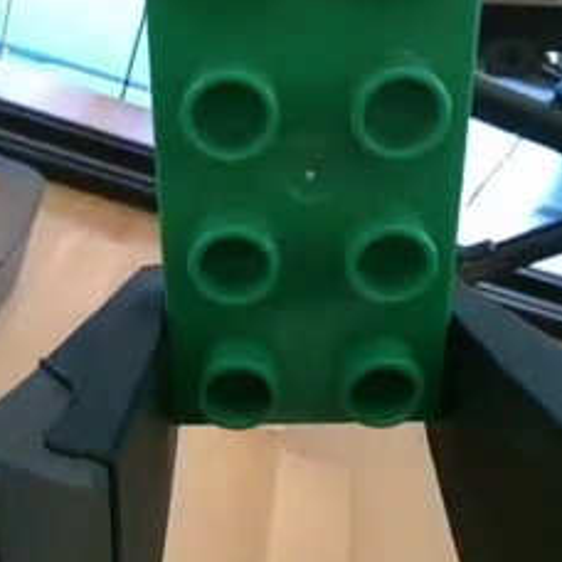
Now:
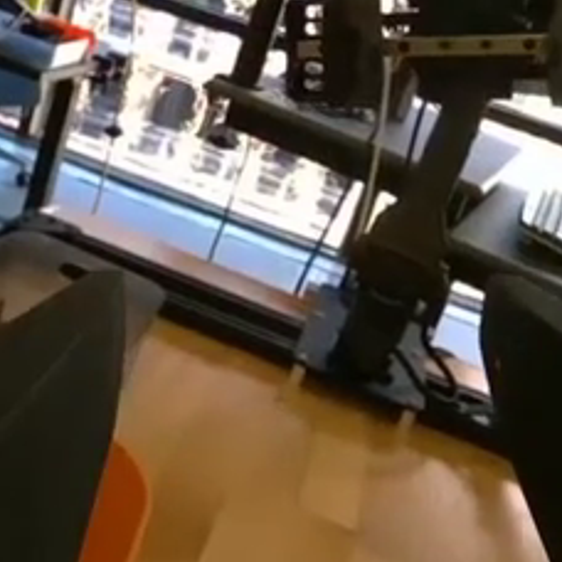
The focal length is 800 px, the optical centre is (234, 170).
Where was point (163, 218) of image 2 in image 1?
[89, 4]
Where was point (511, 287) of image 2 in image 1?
on the gripper
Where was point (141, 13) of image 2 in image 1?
out of view
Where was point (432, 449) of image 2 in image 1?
hidden
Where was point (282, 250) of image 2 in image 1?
hidden
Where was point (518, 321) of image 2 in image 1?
on the gripper
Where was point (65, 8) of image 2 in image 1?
out of view
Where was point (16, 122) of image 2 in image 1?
out of view
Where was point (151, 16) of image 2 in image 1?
out of view
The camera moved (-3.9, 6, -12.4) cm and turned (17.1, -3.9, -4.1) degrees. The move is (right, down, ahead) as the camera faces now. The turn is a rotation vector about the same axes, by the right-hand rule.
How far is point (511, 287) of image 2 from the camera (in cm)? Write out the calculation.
Same point in image 1: it moves with the camera, so can't triangulate
Depth by eye ~ 9.8 cm
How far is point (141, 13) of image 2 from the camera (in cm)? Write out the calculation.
Same point in image 1: out of view, so can't triangulate
Depth by eye ~ 359.1 cm
